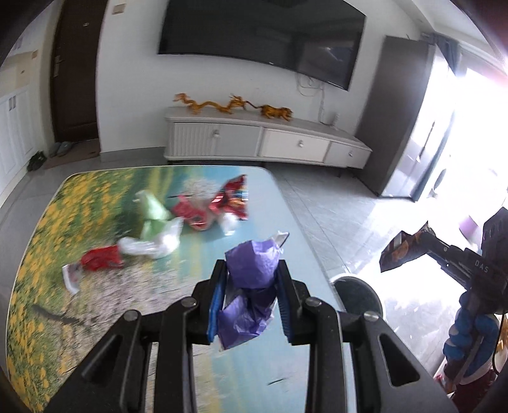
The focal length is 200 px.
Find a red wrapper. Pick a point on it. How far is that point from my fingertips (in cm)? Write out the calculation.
Where the fingertips would meet: pixel (250, 264), depth ≈ 13.1 cm
Red wrapper: pixel (231, 198), depth ≈ 32.3 cm
Forward = object depth - fingertip depth = 32.3 - 13.1 = 19.2 cm
Right of the fingertips ≈ -3.2 cm
Down from the fingertips ≈ -6.0 cm
Straight-line distance = √(forward² + right² + down²) = √(19.2² + (-3.2)² + (-6.0)²) = 20.4 cm
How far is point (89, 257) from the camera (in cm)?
20.5
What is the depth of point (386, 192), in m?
1.618
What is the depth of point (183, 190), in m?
0.396
